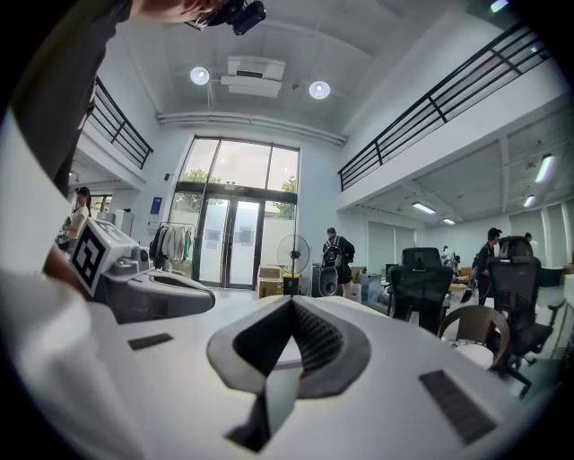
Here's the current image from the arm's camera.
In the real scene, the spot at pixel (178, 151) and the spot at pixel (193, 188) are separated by 4 feet, point to point.
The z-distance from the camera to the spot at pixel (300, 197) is 13 feet.
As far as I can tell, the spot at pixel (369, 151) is 10 feet from the camera.
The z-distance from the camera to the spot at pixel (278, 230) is 12 feet.
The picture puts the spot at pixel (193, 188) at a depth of 11 feet.
